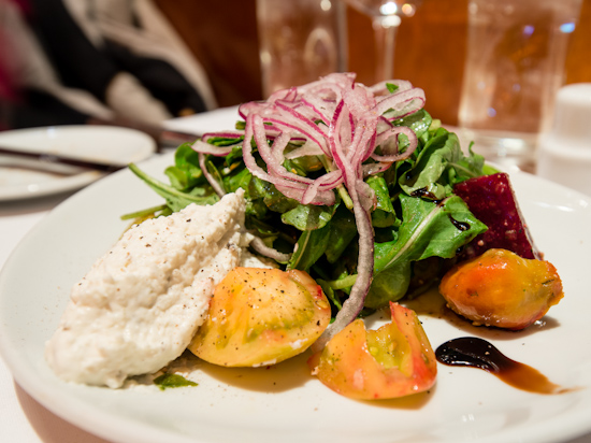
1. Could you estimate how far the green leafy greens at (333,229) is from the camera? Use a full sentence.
In this image, the depth of the green leafy greens at (333,229) is roughly 0.267 m.
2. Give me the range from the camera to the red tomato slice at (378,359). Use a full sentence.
The red tomato slice at (378,359) lies at roughly 0.224 m from the camera.
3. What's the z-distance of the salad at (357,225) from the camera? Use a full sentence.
Relative to the camera, the salad at (357,225) sits at a depth of 0.253 m.
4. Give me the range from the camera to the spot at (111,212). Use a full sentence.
The spot at (111,212) appears at a camera distance of 0.316 m.
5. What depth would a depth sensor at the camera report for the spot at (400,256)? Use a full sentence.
The camera sees the spot at (400,256) at a depth of 0.260 m.
